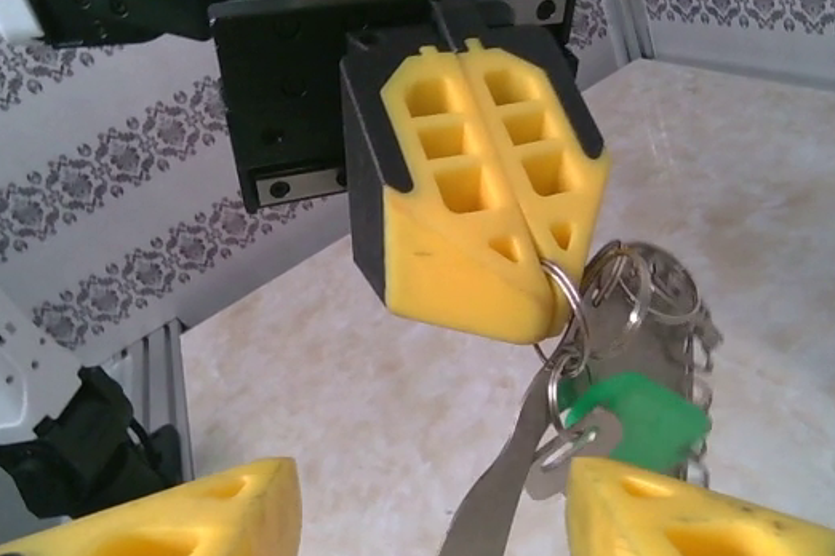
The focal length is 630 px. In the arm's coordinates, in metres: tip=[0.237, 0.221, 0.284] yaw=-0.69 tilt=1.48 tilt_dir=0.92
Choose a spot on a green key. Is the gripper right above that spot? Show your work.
Green key: pixel (642, 420)
Where the gripper would land: below the picture
Error right in the picture ≈ 0.032 m
Error up in the picture ≈ 0.032 m
Picture right, in the arm's axes = (cos(yaw), sin(yaw)) = (cos(-0.69), sin(-0.69)) = (0.771, -0.637)
Picture up, in the arm's axes = (-sin(yaw), cos(yaw)) = (0.637, 0.771)
Move = error right * picture right + error up * picture up = 0.032 * (0.771, -0.637) + 0.032 * (0.637, 0.771) = (0.045, 0.004) m
Target = tip + move = (0.237, 0.221) + (0.045, 0.004) = (0.282, 0.225) m
Distance to move = sqrt(0.045^2 + 0.004^2) = 0.045 m
Lined up (within 0.02 m)? 0.045 >= 0.02, so no
